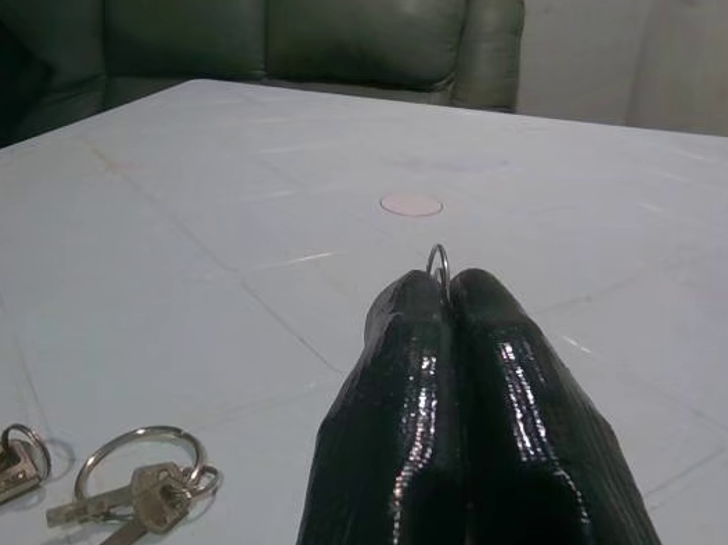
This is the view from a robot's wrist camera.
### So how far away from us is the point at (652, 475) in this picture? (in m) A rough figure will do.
0.21

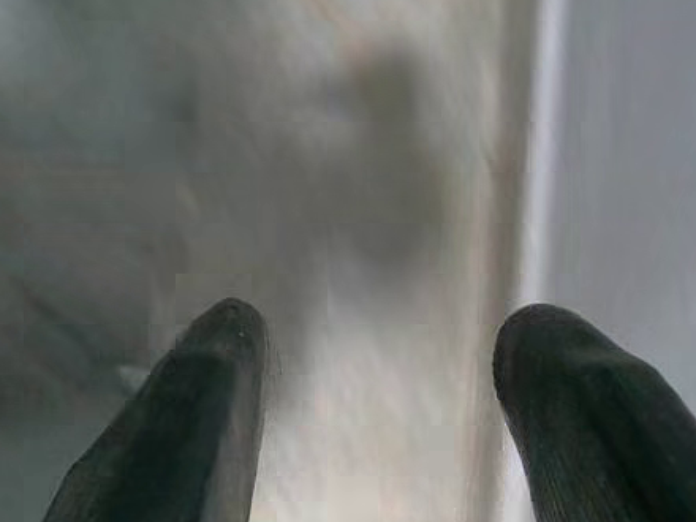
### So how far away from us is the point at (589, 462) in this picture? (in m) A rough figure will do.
0.07

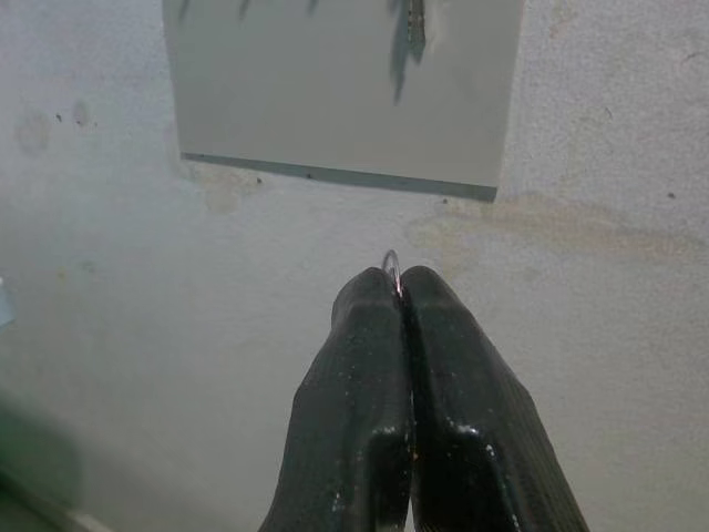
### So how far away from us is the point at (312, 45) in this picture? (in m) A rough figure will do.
0.33

